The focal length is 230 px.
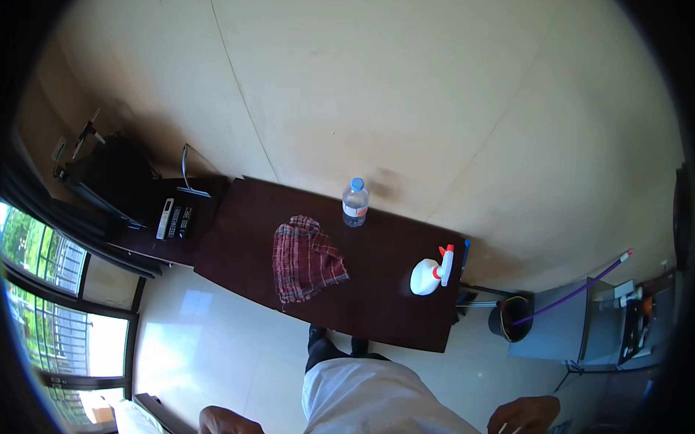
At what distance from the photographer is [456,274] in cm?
67.1

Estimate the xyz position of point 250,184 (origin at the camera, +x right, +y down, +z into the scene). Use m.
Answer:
(-0.380, -0.129, 0.823)

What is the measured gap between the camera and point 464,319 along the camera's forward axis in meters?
1.247

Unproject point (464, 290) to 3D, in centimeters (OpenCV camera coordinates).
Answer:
(79.2, 49.1, 132.6)

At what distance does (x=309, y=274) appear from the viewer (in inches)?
26.13

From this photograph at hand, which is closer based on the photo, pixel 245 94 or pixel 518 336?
pixel 245 94

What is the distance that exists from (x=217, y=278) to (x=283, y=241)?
0.267m

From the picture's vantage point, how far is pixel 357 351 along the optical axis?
3.777ft

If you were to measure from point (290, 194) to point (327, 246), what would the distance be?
0.275 metres

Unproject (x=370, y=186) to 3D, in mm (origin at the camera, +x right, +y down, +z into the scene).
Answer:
(67, -88, 646)

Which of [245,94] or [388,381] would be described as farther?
[245,94]

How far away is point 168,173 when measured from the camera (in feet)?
2.904

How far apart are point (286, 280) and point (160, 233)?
638 millimetres

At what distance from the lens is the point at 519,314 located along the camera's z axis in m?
1.074

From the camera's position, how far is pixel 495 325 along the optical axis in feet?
3.871

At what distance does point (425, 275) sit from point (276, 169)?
554mm

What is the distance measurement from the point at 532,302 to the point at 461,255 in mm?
1030

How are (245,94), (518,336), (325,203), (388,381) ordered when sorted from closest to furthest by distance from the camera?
(388,381)
(245,94)
(325,203)
(518,336)

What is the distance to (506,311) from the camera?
1115mm

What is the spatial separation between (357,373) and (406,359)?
0.918 m

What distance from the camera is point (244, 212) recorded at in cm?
77.0

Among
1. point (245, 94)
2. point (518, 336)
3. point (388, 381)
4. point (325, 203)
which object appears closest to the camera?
point (388, 381)
